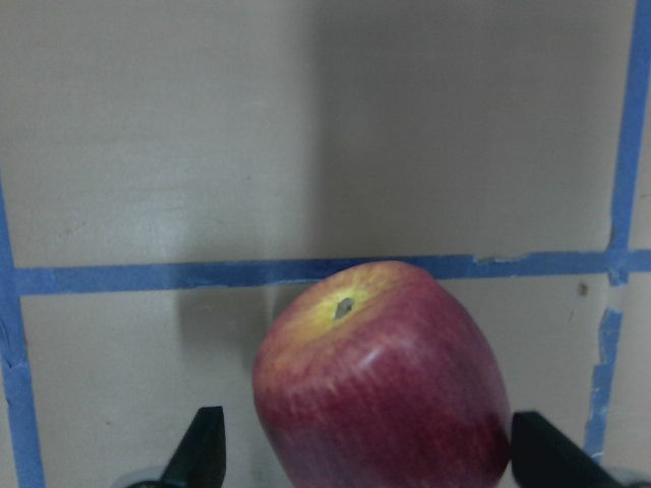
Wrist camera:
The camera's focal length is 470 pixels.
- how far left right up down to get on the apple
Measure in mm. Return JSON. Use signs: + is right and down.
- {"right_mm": 2, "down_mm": -21}
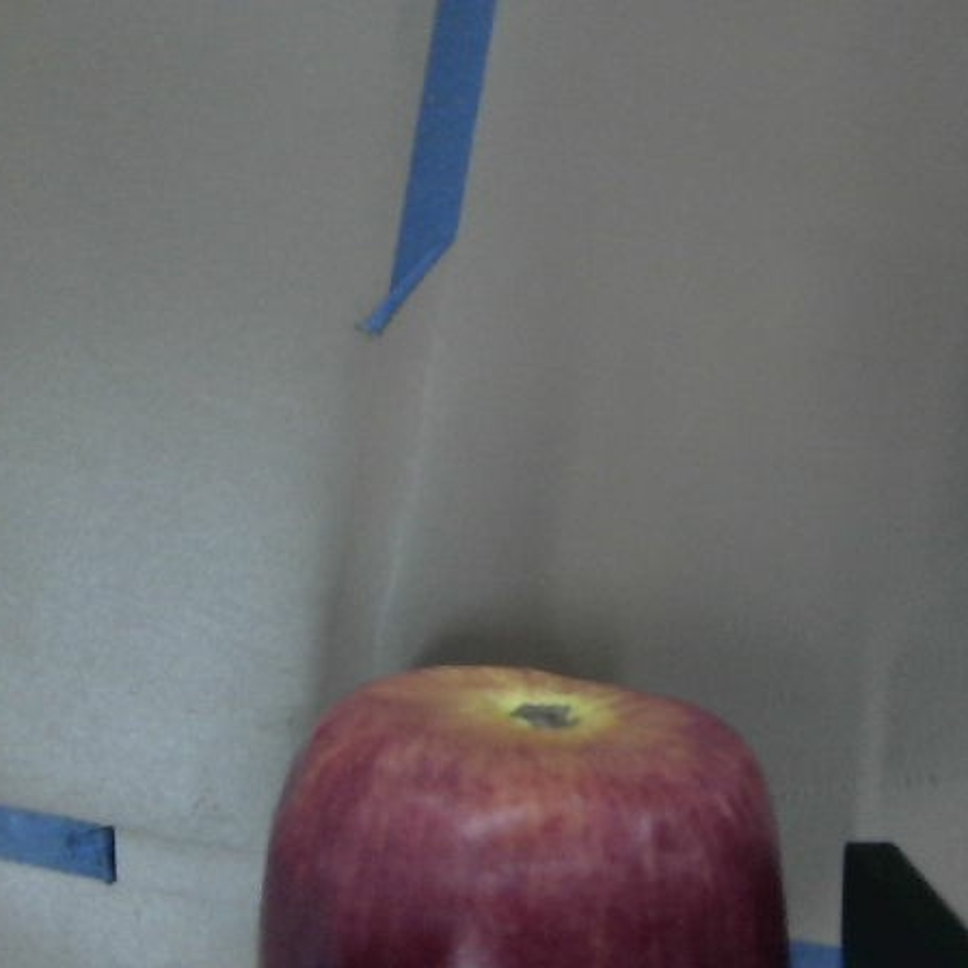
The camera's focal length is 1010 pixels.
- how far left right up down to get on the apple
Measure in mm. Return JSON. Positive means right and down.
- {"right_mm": -9, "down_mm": -17}
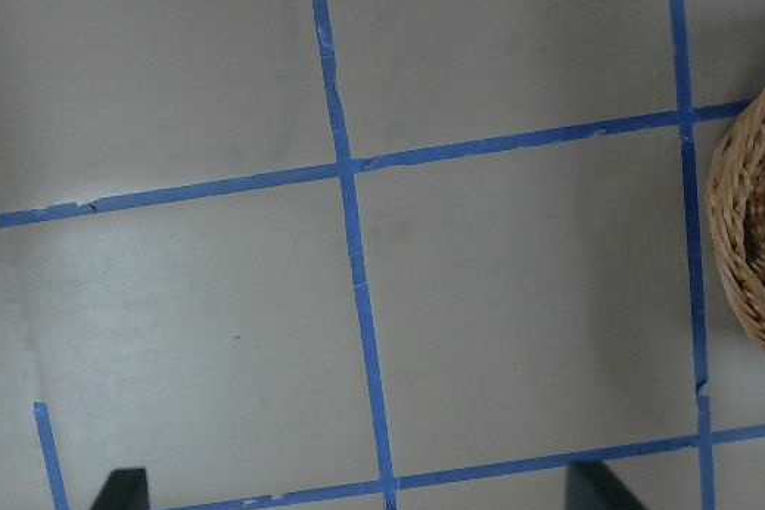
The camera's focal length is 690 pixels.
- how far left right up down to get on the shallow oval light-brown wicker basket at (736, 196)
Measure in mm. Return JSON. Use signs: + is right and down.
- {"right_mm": 247, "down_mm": -51}
